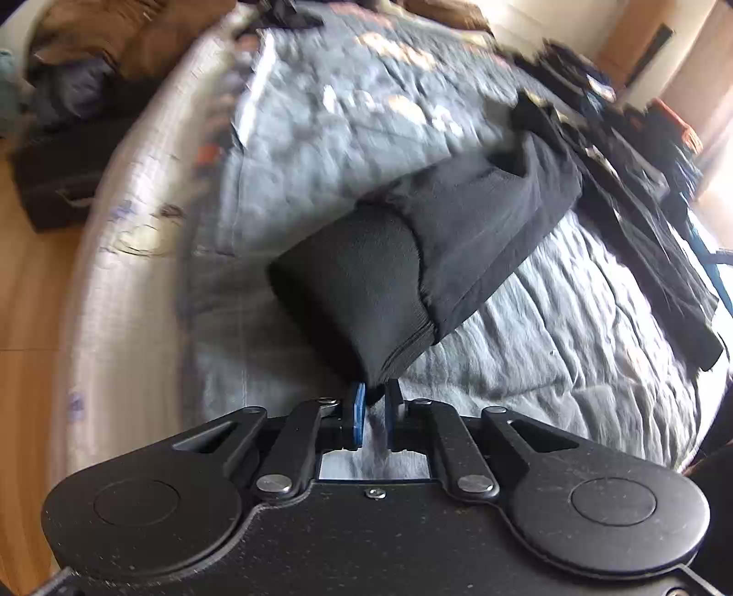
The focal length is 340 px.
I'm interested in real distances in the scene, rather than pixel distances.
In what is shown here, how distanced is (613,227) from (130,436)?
0.536 m

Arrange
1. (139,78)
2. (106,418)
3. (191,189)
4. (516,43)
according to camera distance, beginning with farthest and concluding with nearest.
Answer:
(516,43) > (139,78) > (191,189) > (106,418)

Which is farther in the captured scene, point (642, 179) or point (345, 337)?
point (642, 179)

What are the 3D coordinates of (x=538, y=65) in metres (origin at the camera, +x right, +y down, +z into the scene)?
(0.737, -1.074, 1.152)

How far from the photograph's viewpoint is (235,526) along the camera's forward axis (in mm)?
46

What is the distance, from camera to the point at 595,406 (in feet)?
0.739

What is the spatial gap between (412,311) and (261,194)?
13.7 cm

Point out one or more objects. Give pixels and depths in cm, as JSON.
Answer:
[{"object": "ribbed knit cuff", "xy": [352, 293], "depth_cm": 16.2}]

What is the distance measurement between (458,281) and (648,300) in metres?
0.340

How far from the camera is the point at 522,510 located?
0.049 metres

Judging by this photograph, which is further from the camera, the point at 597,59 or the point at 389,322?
the point at 597,59

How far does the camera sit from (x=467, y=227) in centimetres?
21.0

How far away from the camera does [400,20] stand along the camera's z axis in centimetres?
93.9

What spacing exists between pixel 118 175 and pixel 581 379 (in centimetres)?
41.4

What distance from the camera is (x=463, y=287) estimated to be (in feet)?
0.669

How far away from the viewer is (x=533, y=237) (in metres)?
0.276

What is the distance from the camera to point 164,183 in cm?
21.9

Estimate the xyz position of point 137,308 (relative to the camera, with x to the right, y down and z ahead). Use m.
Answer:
(-0.135, 0.003, 0.162)
